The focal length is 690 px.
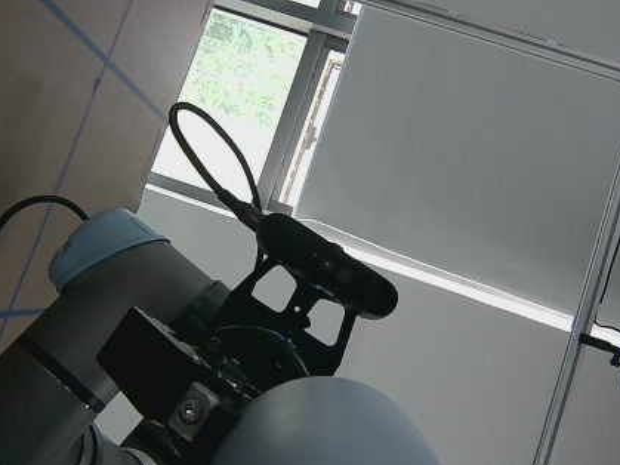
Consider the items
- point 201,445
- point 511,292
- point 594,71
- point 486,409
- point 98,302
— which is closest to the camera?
point 201,445

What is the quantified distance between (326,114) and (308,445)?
8.198 ft

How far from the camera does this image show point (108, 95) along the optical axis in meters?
1.06

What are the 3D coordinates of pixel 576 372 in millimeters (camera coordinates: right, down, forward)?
(503, 264, 1321)

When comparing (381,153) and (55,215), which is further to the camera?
(381,153)

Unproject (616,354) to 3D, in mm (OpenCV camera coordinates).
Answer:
(572, 227, 1303)

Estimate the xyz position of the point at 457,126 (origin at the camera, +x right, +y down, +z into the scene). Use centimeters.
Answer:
(56.7, -40.6, 261.6)

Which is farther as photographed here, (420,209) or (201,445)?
(420,209)

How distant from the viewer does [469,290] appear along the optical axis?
2.48m

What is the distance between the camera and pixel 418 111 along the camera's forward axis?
8.607 ft

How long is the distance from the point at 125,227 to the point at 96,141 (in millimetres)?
654

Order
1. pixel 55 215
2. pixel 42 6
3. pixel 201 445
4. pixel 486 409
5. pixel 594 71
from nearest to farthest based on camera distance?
pixel 201 445
pixel 42 6
pixel 55 215
pixel 594 71
pixel 486 409

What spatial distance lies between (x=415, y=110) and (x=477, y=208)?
17.39 inches

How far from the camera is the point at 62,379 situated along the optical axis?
0.44m

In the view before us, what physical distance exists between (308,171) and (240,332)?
7.569 feet

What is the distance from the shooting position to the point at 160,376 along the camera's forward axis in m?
0.27

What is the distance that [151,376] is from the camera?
272 mm

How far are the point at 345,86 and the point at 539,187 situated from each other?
2.723 ft

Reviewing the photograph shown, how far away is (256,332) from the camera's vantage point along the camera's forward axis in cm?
35.8

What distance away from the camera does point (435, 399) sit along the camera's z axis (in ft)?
7.96

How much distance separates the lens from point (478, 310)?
2.42 meters

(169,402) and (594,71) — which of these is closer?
(169,402)

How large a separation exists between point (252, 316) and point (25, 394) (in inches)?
6.09
